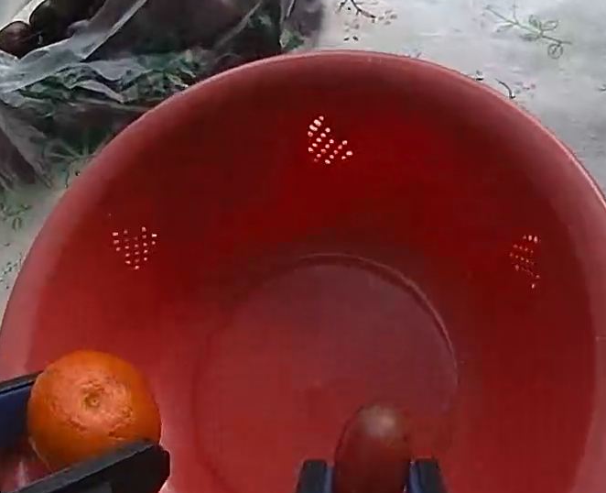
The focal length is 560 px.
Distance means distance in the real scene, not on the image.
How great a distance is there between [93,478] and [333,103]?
131 mm

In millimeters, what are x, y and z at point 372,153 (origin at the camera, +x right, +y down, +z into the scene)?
(22, -31, 185)

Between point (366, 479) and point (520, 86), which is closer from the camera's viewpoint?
point (366, 479)

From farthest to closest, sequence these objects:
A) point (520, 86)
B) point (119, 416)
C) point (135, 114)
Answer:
point (135, 114) → point (520, 86) → point (119, 416)

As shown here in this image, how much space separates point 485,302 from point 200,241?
106mm

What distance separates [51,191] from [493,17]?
0.237m

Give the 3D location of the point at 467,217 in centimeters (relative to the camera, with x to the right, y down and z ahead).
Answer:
(5.1, -1.0, 17.0)

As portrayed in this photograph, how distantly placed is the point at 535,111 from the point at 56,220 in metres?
0.184

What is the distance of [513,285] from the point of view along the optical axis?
159mm

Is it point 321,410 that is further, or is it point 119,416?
point 321,410

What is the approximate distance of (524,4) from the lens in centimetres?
23.0

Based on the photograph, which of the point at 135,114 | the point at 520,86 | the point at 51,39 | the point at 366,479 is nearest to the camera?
the point at 366,479

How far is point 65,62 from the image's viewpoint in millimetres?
213

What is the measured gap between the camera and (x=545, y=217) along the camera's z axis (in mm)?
138

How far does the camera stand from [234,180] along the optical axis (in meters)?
0.200

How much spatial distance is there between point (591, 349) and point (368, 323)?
3.40 inches

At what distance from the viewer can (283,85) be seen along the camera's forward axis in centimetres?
18.0

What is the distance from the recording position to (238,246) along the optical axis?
0.693 ft

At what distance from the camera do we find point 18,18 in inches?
12.27

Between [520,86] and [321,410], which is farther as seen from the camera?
[520,86]

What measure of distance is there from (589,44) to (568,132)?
0.169 feet

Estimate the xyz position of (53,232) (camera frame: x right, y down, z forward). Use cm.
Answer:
(-8.8, -0.7, 18.5)

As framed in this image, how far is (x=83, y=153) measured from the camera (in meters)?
0.251
